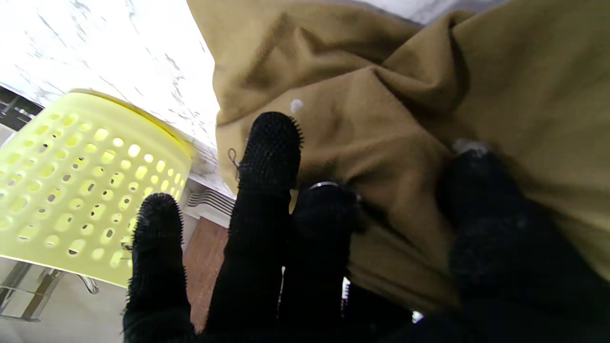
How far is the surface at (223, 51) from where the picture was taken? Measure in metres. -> Roughly 0.161 m from the viewpoint.
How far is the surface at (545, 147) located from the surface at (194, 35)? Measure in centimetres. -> Just about 18.9 cm.
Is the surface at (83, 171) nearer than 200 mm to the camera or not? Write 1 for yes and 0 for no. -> 0
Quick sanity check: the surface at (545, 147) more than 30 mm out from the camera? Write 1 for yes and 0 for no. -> 1
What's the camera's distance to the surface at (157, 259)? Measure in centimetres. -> Maybe 9.9 cm.
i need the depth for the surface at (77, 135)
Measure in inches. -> Estimated at 10.1 in.
